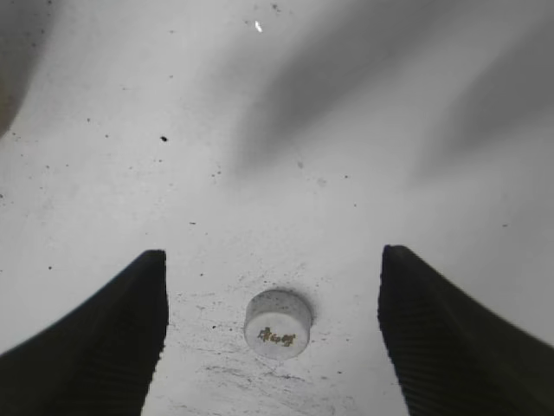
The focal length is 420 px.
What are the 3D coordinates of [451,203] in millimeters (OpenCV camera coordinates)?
(63, 4, 155)

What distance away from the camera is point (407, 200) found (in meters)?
0.157

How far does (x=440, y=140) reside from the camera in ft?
0.472

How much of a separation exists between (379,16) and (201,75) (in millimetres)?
59

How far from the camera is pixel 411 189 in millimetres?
154

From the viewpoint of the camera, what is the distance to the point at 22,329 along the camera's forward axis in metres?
0.218

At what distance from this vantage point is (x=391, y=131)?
0.144m

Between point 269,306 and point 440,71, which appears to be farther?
point 269,306

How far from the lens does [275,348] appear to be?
0.617ft

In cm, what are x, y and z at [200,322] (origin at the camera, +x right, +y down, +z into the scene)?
(-3.7, 6.2, 20.2)

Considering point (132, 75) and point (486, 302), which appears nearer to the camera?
point (132, 75)

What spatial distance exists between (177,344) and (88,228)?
0.073 m

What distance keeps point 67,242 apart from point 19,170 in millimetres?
36

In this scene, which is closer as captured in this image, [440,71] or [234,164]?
[440,71]

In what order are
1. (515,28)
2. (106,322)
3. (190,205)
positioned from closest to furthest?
1. (106,322)
2. (515,28)
3. (190,205)

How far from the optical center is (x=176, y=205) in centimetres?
17.0

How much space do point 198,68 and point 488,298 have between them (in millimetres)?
144

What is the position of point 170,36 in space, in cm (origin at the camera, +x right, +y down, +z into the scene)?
(-3.5, -5.0, 13.7)

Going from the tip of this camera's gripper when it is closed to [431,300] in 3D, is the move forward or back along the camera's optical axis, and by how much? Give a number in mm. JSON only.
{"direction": "back", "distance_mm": 33}

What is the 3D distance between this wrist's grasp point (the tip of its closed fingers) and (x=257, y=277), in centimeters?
6.5

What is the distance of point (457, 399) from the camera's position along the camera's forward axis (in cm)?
7.5

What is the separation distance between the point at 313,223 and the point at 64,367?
111 millimetres

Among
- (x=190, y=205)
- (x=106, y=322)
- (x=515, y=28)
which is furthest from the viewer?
(x=190, y=205)

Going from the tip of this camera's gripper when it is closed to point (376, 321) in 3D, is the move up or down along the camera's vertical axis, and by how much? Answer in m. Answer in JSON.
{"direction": "down", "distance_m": 0.032}

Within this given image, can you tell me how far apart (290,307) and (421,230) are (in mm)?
63

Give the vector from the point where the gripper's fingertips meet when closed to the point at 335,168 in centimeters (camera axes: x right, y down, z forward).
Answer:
(2.2, -3.4, 3.3)

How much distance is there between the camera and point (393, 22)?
0.127 metres
